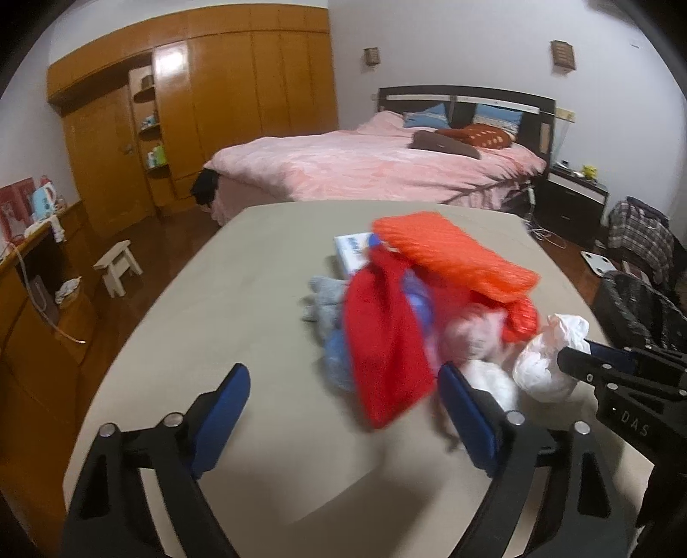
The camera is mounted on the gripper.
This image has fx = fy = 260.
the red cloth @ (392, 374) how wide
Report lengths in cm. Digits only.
4.8
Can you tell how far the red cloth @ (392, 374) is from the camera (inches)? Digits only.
5.8
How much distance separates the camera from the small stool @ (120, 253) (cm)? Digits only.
121.8
